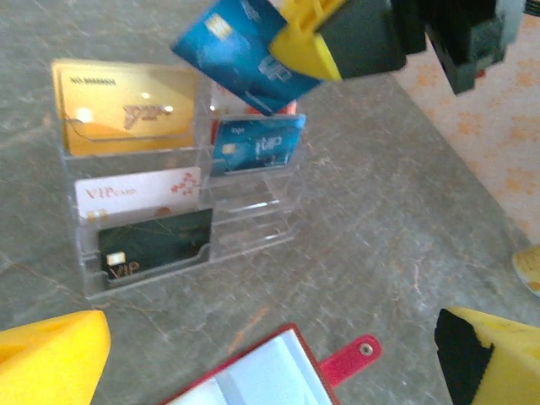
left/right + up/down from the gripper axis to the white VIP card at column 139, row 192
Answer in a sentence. To center the white VIP card at column 139, row 192 on the tool axis, the gripper moves 92 millimeters to the left and 22 millimeters down.
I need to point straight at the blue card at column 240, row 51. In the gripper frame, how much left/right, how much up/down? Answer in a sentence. The sideways and vertical offset from the gripper's axis to the blue card at column 240, row 51 is 17 millimeters to the left and 68 millimeters up.
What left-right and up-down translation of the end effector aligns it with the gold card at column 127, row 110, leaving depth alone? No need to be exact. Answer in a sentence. The planar move that aligns the end effector with the gold card at column 127, row 110 is 96 millimeters to the left and 31 millimeters up.
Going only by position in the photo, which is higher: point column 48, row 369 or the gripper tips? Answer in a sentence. In the photo, the gripper tips appear higher than point column 48, row 369.
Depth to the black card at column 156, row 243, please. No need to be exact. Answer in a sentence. In camera coordinates, the black card at column 156, row 243 has a depth of 247 millimeters.
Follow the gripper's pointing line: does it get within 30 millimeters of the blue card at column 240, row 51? Nope.
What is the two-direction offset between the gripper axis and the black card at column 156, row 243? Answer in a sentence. Aligning the claw with the black card at column 156, row 243 in the gripper's own frame takes 85 millimeters to the left and 63 millimeters down.
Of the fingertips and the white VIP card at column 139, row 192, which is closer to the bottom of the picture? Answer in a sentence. The fingertips are closer to the bottom edge than the white VIP card at column 139, row 192.
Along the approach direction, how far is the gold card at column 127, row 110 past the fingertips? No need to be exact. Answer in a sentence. The remaining forward travel before the fingers are even with the gold card at column 127, row 110 is 156 millimeters.
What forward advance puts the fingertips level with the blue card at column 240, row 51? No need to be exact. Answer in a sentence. Along where the gripper points, the separation between its tips and the blue card at column 240, row 51 is 129 millimeters.
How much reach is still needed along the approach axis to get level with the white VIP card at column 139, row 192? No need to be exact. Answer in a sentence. The approach-axis offset between the TCP and the white VIP card at column 139, row 192 is 141 millimeters.
